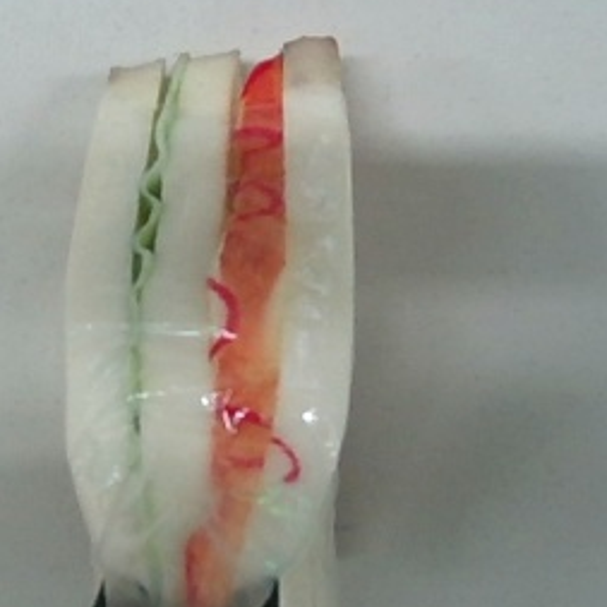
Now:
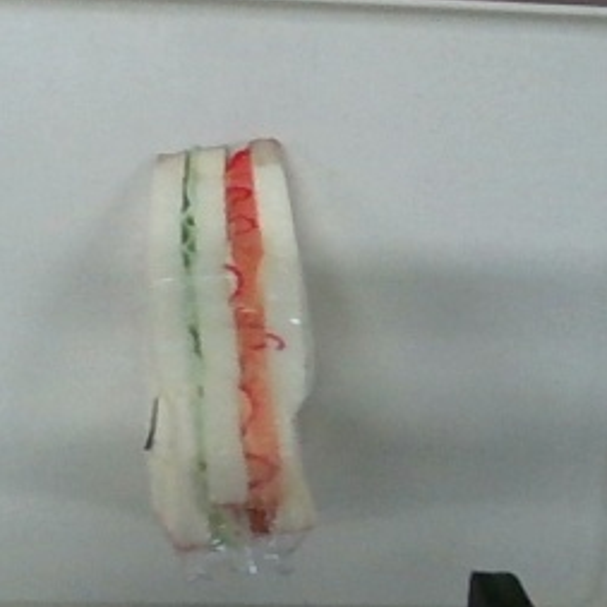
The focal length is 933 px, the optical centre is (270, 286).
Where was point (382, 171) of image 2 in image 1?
[477, 84]
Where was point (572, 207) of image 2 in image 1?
out of view
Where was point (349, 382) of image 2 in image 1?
[423, 433]
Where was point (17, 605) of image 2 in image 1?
out of view
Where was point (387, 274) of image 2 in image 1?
[486, 259]
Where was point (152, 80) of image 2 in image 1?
out of view
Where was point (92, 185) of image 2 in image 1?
out of view
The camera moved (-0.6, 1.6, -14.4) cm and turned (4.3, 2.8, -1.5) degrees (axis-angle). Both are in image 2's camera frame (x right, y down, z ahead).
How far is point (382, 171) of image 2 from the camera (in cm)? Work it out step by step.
In image 1: (477, 84)
Lens distortion: small
With the camera's turn undone = (477, 84) rotated by (-4.3, -2.8, 1.5) degrees = (431, 163)
Disparity in x = 431 − 382 = 49 px
Pixels from centre = 431 − 270 = 161 px
Depth = (focal length × move right − pixels from centre × move ahead) ÷ disparity = (933 × (-0.6) − 161 × (-14.4)) ÷ 49 = (-559.8 − (-2318.4)) ÷ 49 = 1758.6 ÷ 49 = 35.9 cm
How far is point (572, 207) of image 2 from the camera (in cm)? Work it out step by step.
In image 1: out of view, so can't triangulate
Depth by eye ≈ 35.9 cm
